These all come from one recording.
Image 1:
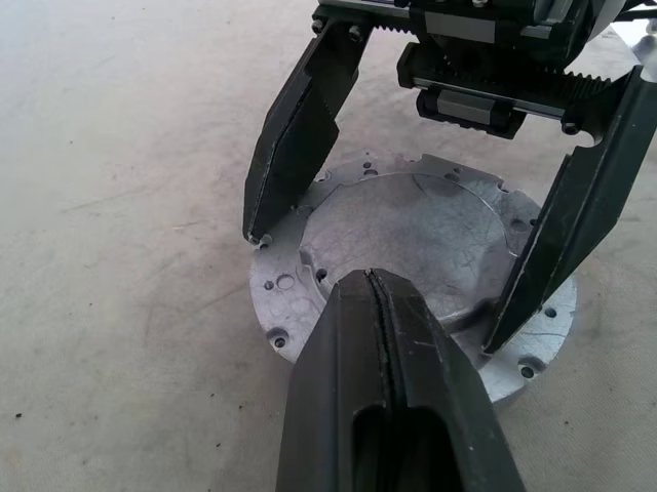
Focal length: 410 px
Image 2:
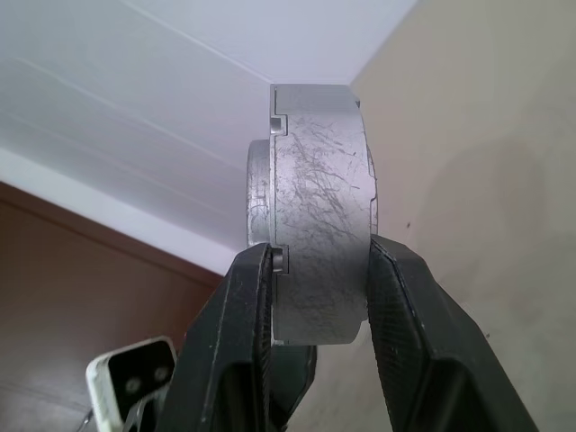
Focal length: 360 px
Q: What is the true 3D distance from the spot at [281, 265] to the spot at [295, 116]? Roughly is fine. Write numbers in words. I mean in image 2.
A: four centimetres
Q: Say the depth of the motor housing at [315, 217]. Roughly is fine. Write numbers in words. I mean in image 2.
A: nine centimetres
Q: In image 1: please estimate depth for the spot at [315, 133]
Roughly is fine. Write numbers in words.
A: fourteen centimetres
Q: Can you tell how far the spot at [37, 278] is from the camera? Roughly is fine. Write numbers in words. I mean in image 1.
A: sixteen centimetres
